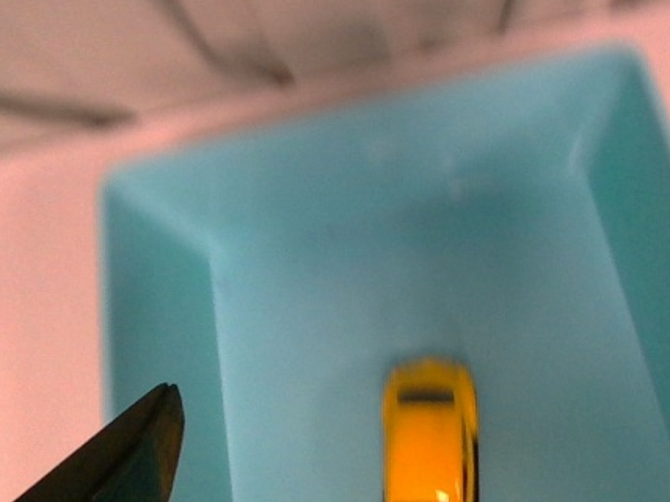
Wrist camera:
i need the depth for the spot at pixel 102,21 0.305 meters
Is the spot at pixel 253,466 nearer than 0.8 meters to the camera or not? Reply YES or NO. YES
